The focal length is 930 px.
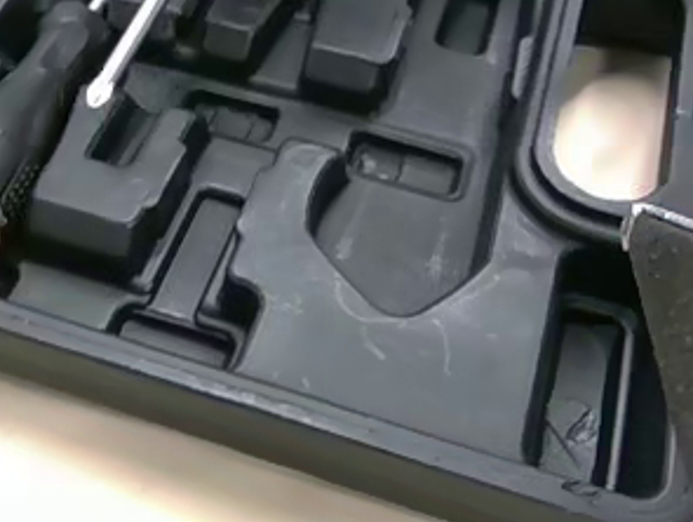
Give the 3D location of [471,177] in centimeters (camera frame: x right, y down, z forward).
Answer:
(3.0, -2.1, 23.7)

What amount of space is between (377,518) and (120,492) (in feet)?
0.186

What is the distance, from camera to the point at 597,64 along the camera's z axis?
0.918ft

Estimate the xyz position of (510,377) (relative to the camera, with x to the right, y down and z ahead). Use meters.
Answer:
(0.033, 0.024, 0.192)

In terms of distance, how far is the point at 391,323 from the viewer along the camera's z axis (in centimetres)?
19.6

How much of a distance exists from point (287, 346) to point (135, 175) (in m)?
0.055

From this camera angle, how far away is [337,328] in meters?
0.194

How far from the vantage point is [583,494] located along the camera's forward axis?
0.178 meters

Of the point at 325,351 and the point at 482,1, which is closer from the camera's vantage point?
the point at 325,351

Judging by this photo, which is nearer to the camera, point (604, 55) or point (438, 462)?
point (438, 462)

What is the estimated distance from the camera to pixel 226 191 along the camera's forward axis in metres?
0.223

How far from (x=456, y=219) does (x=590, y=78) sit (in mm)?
76

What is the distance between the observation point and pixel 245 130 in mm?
241

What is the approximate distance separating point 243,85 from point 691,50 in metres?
0.114

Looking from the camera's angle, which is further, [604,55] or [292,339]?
[604,55]

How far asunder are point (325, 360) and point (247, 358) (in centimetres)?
1.6

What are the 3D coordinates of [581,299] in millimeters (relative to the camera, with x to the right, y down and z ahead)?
(53, 9, 218)

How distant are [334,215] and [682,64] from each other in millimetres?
96

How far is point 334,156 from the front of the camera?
22.2 cm

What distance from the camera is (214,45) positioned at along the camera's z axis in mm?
244

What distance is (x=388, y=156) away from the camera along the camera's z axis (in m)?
0.244
